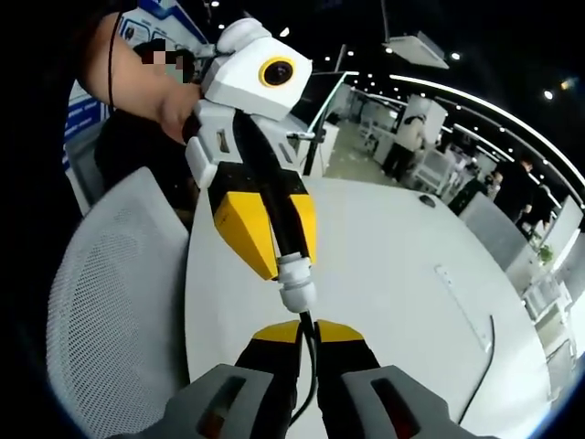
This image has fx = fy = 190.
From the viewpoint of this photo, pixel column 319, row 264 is 360 millimeters away.
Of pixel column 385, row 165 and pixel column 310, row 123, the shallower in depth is pixel column 310, row 123.
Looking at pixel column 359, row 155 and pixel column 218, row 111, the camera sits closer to pixel column 218, row 111.
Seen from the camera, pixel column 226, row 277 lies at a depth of 289 millimeters.
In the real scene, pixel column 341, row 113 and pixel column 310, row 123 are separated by 5124 millimeters, point to point.
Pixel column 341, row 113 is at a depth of 4658 millimeters.
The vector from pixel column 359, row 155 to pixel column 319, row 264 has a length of 4305 millimeters.
